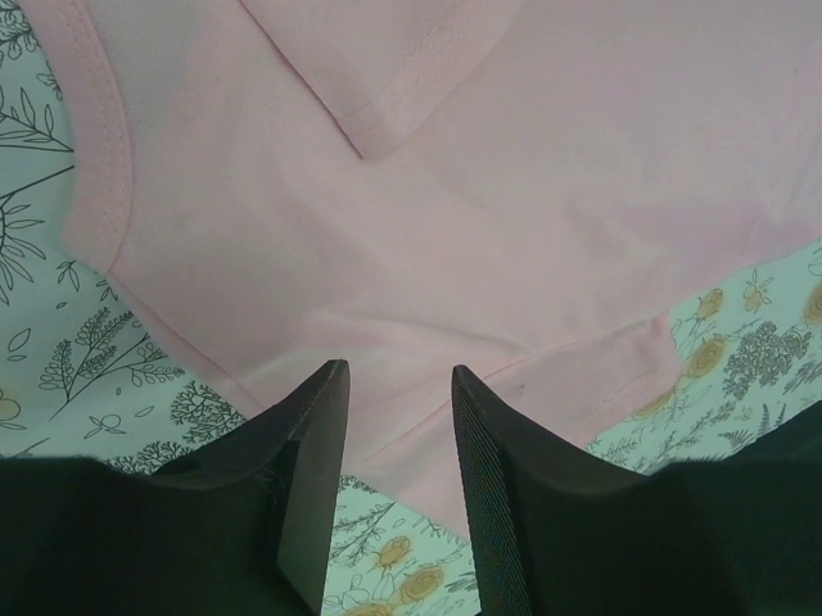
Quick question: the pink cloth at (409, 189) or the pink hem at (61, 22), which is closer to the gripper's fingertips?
pink cloth
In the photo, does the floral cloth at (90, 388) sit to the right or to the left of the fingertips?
left
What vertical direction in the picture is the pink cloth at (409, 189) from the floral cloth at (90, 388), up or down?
up
